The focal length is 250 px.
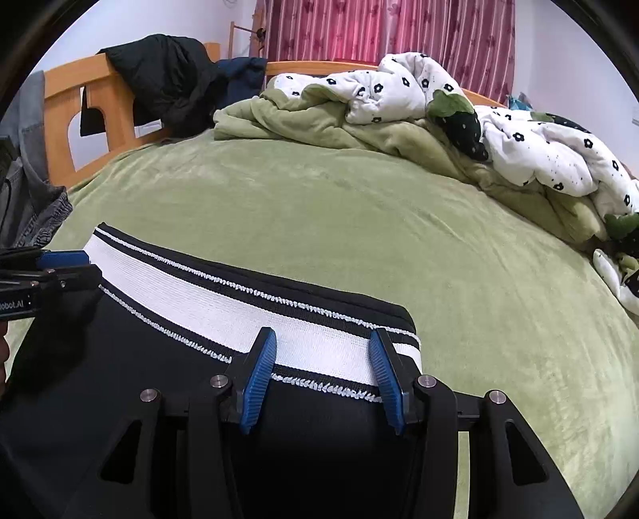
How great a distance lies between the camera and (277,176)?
390 mm

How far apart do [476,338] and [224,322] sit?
20.1cm

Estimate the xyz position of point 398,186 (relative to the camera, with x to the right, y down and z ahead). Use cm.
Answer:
(12.9, -14.7, 39.5)

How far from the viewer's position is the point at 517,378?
0.151m

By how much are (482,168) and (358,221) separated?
386 mm

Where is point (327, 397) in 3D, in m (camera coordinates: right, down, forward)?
(0.001, 0.053, 0.094)

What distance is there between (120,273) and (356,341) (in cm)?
16.7

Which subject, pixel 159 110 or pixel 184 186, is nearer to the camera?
pixel 184 186

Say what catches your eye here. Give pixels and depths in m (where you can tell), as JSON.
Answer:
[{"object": "waistband", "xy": [200, 296], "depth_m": 0.123}, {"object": "dark jacket", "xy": [172, 80]}, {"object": "pants", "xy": [100, 360]}]

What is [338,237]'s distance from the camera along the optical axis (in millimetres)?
270

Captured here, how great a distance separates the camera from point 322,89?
0.471m

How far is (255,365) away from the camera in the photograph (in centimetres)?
8.5

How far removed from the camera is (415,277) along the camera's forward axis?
0.234 metres

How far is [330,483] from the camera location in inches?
2.81

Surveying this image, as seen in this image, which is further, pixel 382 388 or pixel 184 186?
pixel 184 186

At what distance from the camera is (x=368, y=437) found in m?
0.083

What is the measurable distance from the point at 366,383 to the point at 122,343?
14.1 centimetres

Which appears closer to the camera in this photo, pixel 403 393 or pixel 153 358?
pixel 403 393
